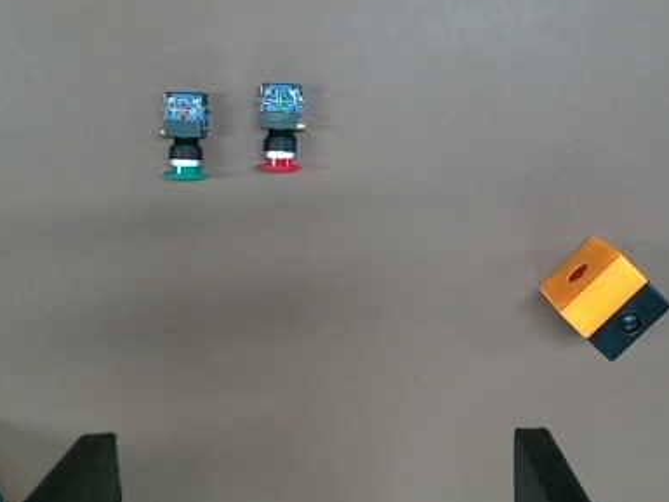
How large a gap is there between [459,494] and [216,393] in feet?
0.87

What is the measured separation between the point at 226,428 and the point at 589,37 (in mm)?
507

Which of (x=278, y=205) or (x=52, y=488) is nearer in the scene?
(x=52, y=488)

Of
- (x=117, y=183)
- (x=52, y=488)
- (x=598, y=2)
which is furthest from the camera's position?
(x=117, y=183)

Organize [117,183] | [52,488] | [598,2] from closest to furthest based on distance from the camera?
[52,488] → [598,2] → [117,183]

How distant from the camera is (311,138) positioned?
612 mm

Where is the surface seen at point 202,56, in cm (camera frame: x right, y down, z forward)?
(-11.9, -17.6, 60.0)

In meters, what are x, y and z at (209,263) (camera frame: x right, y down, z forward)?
(-0.118, 0.010, 0.646)

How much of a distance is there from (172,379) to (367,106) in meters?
0.33

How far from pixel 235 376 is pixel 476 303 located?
245 mm

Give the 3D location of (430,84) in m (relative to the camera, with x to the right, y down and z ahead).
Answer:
(0.086, -0.151, 0.595)

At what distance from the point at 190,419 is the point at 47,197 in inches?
10.07

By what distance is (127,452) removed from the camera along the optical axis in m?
0.70

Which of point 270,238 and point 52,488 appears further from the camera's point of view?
point 270,238

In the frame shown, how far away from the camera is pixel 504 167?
0.61 m

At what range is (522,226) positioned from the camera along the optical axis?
0.62 m

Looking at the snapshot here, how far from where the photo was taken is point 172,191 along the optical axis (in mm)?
631

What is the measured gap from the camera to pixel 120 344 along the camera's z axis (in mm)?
670

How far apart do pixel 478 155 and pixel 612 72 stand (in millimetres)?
141

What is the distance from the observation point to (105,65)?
60.6 centimetres

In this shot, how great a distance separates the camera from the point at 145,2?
0.59 metres

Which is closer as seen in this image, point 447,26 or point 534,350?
point 447,26

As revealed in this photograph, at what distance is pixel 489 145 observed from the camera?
0.61 meters
